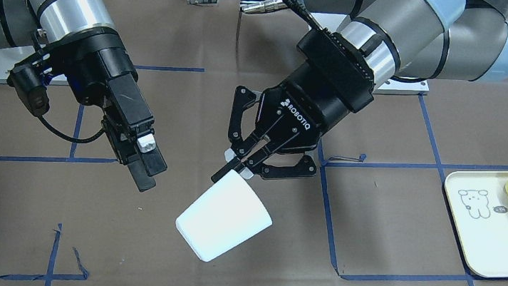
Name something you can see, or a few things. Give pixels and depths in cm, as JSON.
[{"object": "cream plastic tray", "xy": [498, 235], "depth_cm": 92.0}]
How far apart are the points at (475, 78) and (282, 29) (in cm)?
58.2
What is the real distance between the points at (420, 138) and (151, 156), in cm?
70.9
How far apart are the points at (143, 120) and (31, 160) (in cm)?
54.8
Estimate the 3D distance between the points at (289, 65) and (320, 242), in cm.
43.3
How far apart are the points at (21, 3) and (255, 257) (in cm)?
52.5
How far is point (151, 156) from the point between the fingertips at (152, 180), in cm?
5.8
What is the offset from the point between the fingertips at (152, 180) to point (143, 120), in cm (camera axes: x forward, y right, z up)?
-6.7, 0.2, 5.7
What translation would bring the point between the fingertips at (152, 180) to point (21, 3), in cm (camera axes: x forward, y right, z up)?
6.2, -17.6, 22.4
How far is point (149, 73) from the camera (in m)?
1.08
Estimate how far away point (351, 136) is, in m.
1.03
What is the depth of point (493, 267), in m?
0.89
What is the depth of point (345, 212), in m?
0.93
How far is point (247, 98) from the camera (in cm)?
54.1
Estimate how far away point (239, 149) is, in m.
0.53
